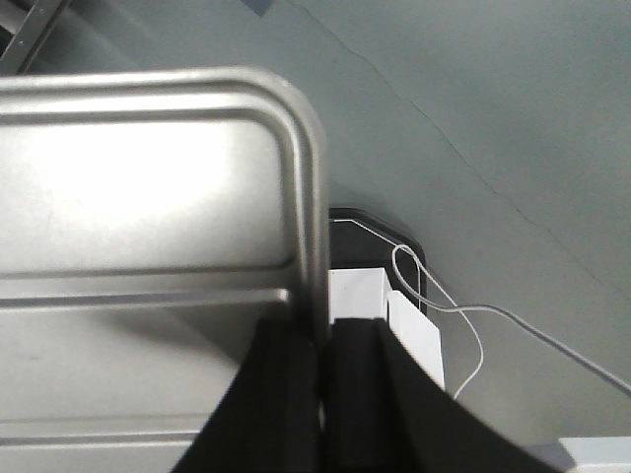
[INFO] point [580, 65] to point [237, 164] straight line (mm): 1000
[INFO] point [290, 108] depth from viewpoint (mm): 104
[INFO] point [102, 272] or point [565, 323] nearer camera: point [102, 272]
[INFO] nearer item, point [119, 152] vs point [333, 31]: point [119, 152]
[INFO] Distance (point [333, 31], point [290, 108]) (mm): 892
